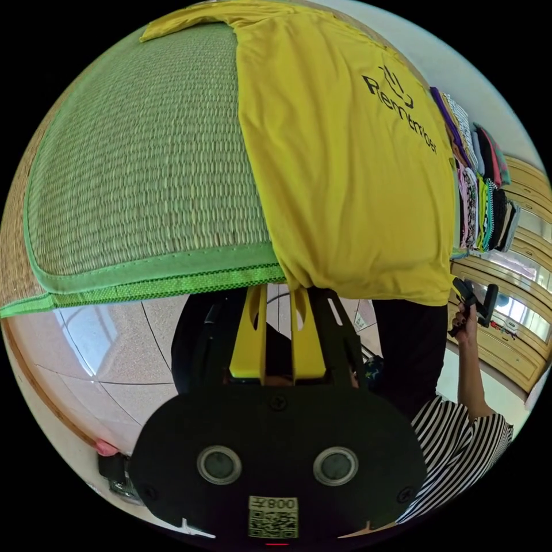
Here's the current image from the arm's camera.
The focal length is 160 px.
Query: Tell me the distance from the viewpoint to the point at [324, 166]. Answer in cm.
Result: Roughly 9.4cm
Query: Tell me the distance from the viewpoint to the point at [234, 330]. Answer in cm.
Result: Roughly 7.8cm
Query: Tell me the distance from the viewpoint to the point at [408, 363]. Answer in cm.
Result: Roughly 26.2cm
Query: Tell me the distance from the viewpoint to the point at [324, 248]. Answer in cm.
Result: Roughly 10.7cm
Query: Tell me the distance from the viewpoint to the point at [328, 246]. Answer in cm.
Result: Roughly 10.9cm
